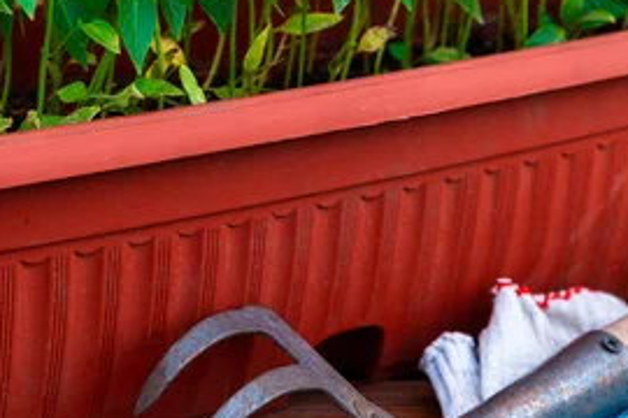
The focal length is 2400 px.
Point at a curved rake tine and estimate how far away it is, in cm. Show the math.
Position in the image: (212, 337)
Edge pixels: (138, 398), (282, 321)
Size in the image = √((282 - 138)² + (398 - 321)²) = 163 px
Real size ≈ 6.2 cm
Distance = focal length · real size / size in the image = 2400 · 6.2 / 163 = 91.3 cm
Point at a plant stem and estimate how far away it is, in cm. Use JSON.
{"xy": [47, 29], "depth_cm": 91.5}
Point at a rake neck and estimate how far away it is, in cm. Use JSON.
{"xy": [533, 412], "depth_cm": 91.1}
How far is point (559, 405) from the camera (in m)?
0.920
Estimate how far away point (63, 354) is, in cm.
90.3
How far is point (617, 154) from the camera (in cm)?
105.4
